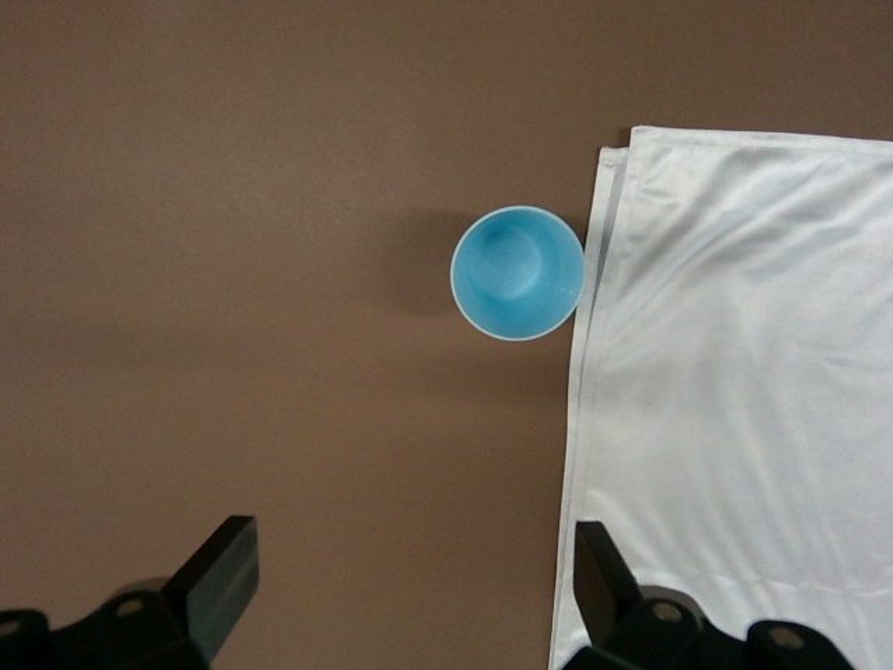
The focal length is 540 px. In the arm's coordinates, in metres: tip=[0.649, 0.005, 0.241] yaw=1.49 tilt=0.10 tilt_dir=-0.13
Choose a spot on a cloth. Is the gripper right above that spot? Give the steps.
Cloth: pixel (730, 419)
Spot straight below the gripper: (438, 362)
Gap right in the picture ≈ 0.222 m
Gap up in the picture ≈ -0.048 m
Picture right, in the arm's axes = (cos(yaw), sin(yaw)) = (cos(1.49), sin(1.49)) = (0.081, 0.997)
Picture up, in the arm's axes = (-sin(yaw), cos(yaw)) = (-0.997, 0.081)
Move = gap right × picture right + gap up × picture up = 0.222 × (0.081, 0.997) + (-0.048) × (-0.997, 0.081) = (0.066, 0.217) m
New position = tip + move = (0.649, 0.005) + (0.066, 0.217) = (0.715, 0.222) m
Distance to move = √(0.066² + 0.217²) = 0.227 m
Lined up (within 0.02 m)? 0.227 ≥ 0.02, so no
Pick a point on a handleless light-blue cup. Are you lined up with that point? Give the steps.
Handleless light-blue cup: pixel (516, 271)
Spot straight below the gripper: (438, 362)
Gap right in the picture ≈ 0.057 m
Gap up in the picture ≈ 0.067 m
Picture right, in the arm's axes = (cos(yaw), sin(yaw)) = (cos(1.49), sin(1.49)) = (0.081, 0.997)
Picture up, in the arm's axes = (-sin(yaw), cos(yaw)) = (-0.997, 0.081)
Move = gap right × picture right + gap up × picture up = 0.057 × (0.081, 0.997) + 0.067 × (-0.997, 0.081) = (-0.062, 0.062) m
New position = tip + move = (0.649, 0.005) + (-0.062, 0.062) = (0.587, 0.067) m
Distance to move = √((-0.062)² + 0.062²) = 0.088 m
Lined up (within 0.02 m)? 0.088 ≥ 0.02, so no
